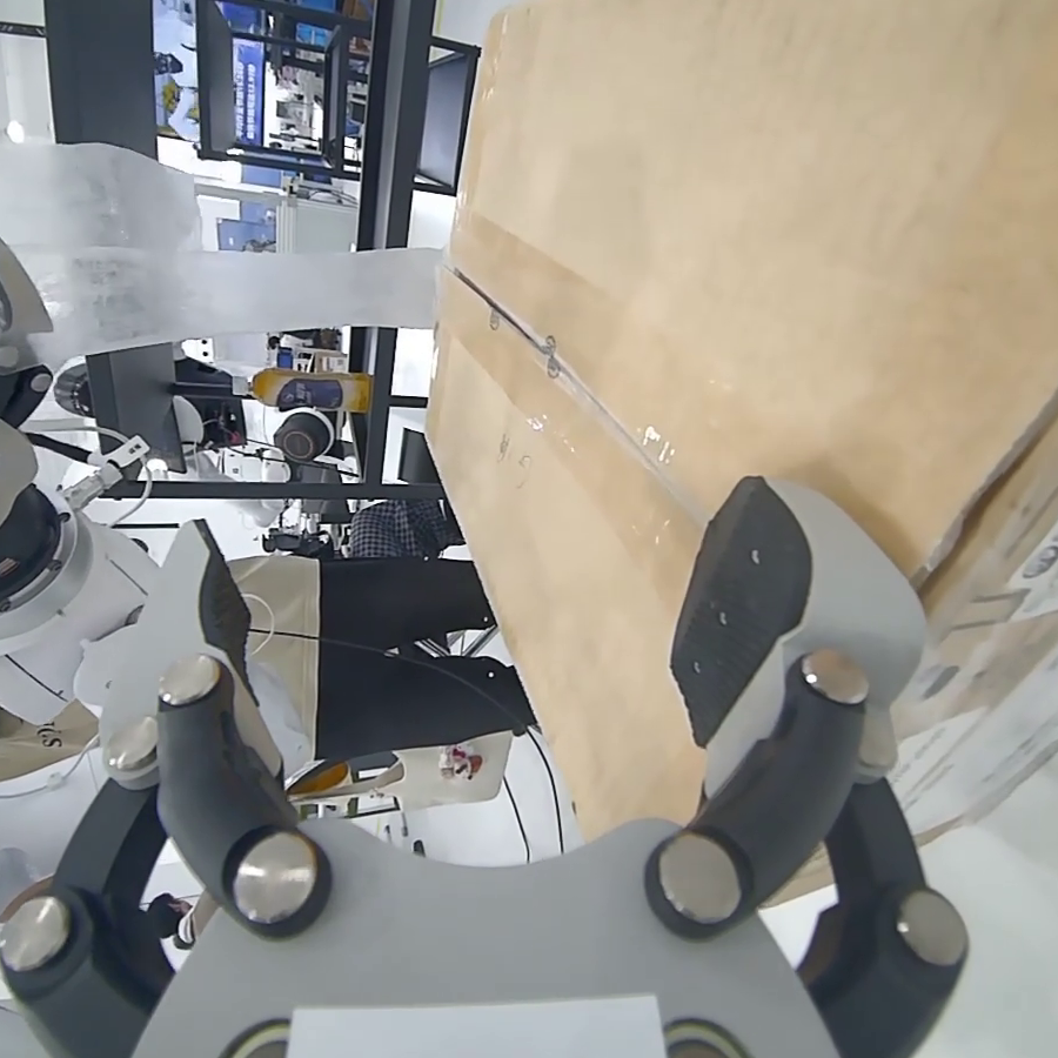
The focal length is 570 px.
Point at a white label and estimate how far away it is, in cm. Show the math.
Location: (561, 1040)
Edges: (289, 1040), (663, 1040)
Size in the image = 663 - 289 = 374 px
Physical size ~ 3.1 cm
Depth = focal length * physical size / size in the image = 570 * 3.1 / 374 = 4.7 cm
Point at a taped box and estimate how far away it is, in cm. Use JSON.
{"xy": [969, 213], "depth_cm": 7.4}
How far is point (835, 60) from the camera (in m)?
0.09
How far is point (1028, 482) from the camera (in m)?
0.07
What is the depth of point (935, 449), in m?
0.08
